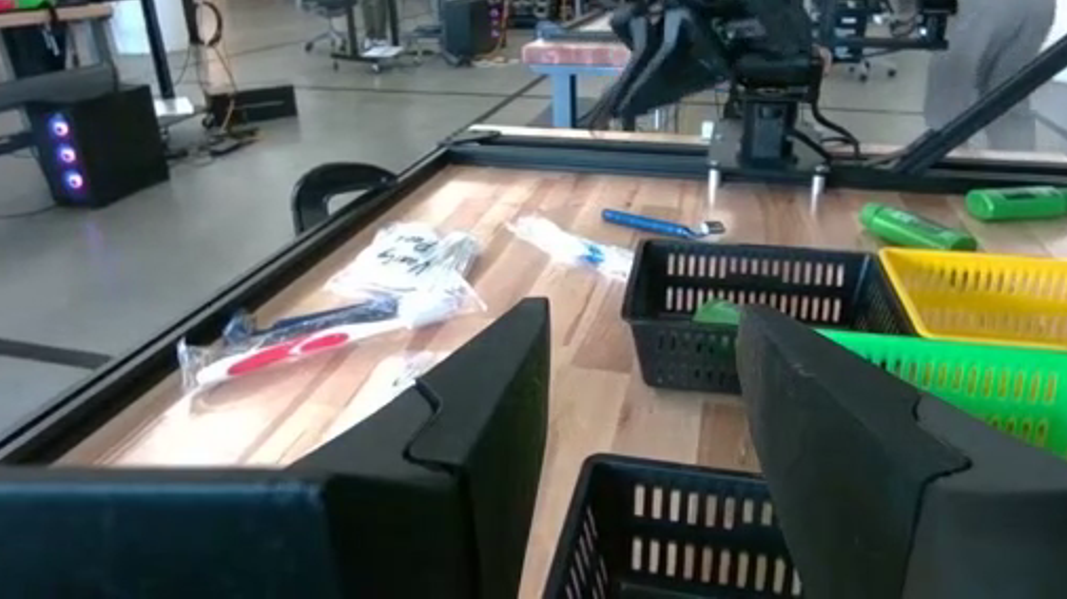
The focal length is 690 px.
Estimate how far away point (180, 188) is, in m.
3.053
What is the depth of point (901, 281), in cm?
43.1
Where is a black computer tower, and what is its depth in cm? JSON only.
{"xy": [95, 133], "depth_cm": 282.2}
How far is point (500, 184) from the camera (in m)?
0.729
